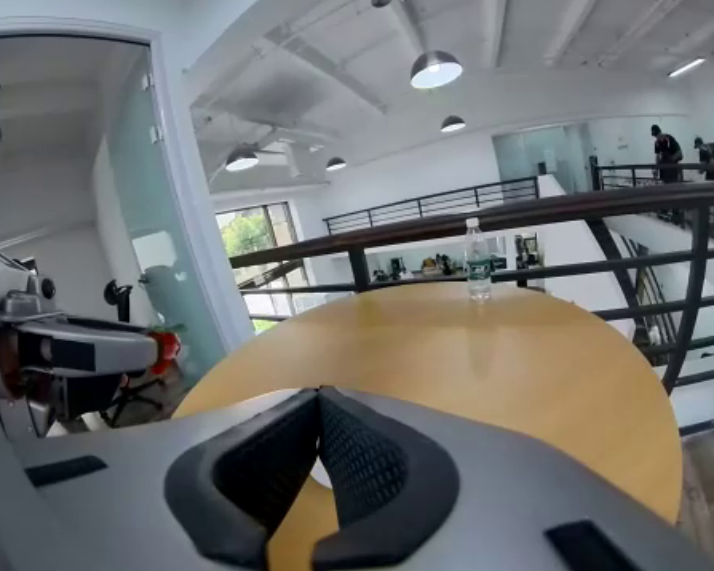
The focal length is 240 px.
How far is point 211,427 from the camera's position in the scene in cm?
6.2

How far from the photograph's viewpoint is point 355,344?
612mm

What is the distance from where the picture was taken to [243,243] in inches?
209.82

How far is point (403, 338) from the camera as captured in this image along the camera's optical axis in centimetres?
59.3

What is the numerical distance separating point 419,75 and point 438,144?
13.624ft

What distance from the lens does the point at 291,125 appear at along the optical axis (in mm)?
4352

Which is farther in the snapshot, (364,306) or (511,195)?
(511,195)

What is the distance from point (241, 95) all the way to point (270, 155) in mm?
1188

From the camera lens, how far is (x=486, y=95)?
4.35 meters

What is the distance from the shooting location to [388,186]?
6.21m

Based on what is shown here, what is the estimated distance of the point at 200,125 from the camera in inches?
123.71

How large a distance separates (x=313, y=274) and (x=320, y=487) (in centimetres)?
668.2

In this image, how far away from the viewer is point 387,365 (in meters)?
0.51

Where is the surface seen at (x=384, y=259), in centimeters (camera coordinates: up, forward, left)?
(69.8, 662.0, -75.3)

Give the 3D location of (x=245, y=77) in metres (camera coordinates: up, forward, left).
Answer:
(3.106, 2.602, 1.588)

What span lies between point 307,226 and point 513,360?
6.82 metres

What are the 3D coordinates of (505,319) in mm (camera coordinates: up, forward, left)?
(-86, 559, -366)

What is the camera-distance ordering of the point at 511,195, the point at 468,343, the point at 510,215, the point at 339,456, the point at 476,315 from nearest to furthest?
the point at 339,456 < the point at 468,343 < the point at 476,315 < the point at 510,215 < the point at 511,195

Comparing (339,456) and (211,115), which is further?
(211,115)

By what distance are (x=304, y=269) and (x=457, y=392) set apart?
659.9 centimetres

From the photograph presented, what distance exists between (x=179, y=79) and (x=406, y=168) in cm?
585.8

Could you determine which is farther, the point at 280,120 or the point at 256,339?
the point at 280,120

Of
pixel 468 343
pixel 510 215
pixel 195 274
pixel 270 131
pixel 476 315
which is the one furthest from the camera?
pixel 270 131
